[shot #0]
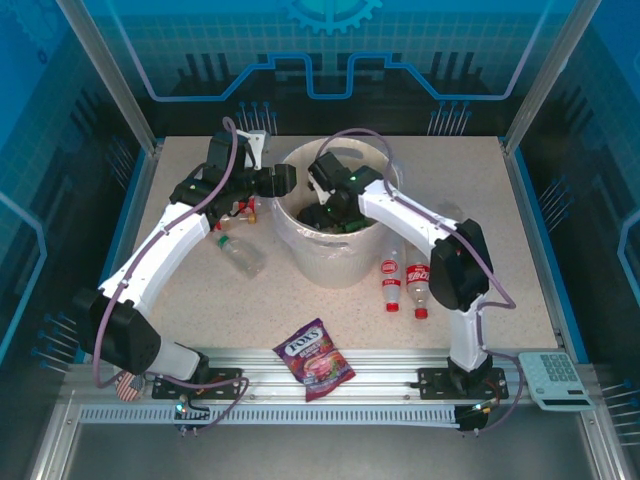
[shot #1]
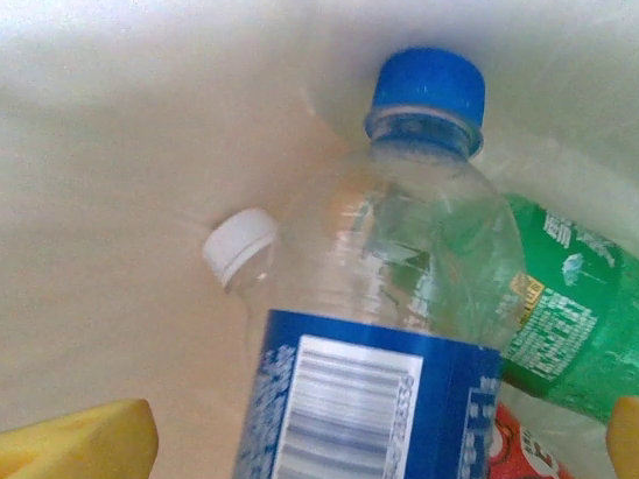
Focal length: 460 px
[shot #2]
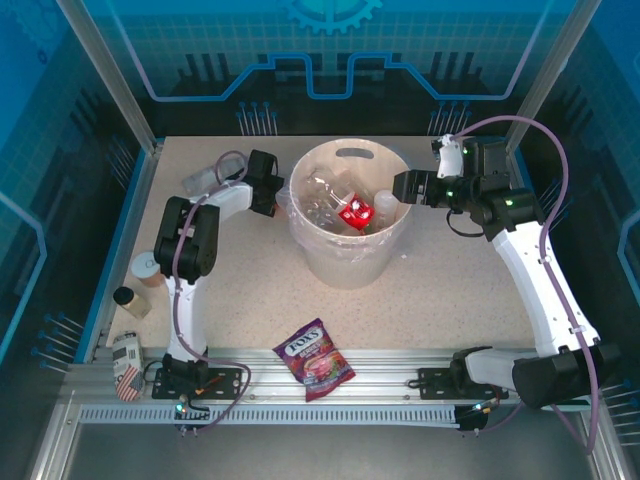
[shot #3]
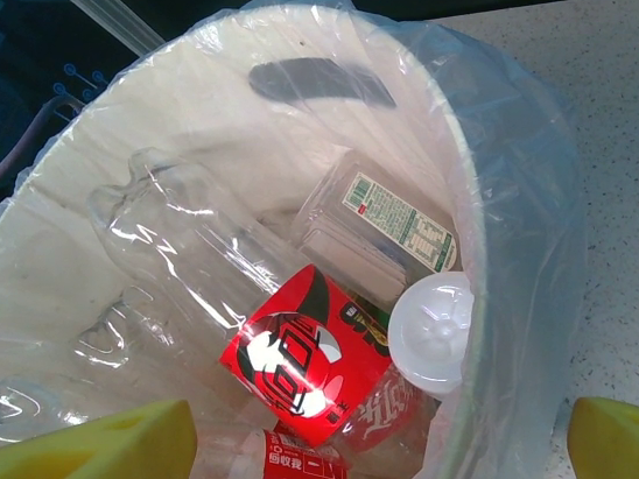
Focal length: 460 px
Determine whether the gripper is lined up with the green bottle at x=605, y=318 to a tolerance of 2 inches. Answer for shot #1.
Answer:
no
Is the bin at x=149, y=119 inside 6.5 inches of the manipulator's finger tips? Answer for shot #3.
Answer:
no
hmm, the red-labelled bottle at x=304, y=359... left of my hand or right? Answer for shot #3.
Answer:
That's left.
